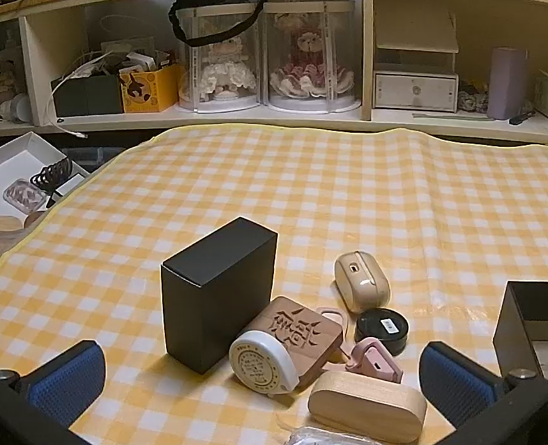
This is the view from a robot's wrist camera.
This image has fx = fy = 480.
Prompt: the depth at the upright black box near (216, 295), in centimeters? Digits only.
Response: 36.1

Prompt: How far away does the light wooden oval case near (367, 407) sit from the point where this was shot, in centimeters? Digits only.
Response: 31.5

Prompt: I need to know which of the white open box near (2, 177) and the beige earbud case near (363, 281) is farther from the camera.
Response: white open box

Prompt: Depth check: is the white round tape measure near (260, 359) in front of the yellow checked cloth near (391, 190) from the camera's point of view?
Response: Yes.

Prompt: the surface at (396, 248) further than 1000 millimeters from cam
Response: No.

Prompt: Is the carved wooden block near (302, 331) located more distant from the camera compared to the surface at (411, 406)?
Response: Yes.

